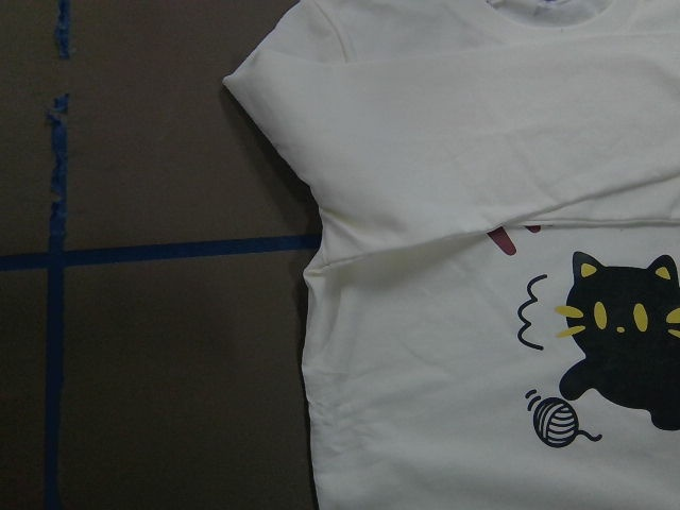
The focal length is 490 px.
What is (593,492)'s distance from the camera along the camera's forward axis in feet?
1.016

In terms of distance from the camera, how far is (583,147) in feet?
1.240

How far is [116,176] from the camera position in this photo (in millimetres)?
324

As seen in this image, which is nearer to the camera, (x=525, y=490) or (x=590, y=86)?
(x=525, y=490)

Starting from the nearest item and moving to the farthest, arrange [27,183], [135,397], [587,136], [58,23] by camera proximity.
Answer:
[135,397] → [27,183] → [58,23] → [587,136]

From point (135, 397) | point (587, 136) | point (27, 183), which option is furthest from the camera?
point (587, 136)

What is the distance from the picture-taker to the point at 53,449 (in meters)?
0.279

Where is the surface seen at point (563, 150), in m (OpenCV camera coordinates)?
(0.169, -0.082, 0.375)

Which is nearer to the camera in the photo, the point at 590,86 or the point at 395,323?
the point at 395,323

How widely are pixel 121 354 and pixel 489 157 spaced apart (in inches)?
11.13

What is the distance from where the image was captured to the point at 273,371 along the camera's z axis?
306 millimetres

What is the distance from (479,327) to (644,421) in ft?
0.412

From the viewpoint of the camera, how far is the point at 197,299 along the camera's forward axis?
0.311 metres

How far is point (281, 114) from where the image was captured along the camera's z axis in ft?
1.147

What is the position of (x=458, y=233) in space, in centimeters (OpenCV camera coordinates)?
(8.1, -1.7, 33.8)

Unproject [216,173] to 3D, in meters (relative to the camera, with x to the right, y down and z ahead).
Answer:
(-0.084, -0.057, 0.333)

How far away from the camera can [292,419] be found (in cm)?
30.0

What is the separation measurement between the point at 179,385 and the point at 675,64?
46.2cm

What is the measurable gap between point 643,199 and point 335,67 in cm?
25.2

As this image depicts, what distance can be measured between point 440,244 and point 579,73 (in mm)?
193

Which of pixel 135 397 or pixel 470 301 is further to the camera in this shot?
pixel 470 301

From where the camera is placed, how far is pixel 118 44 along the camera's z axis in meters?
0.348

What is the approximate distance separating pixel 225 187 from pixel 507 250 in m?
0.199
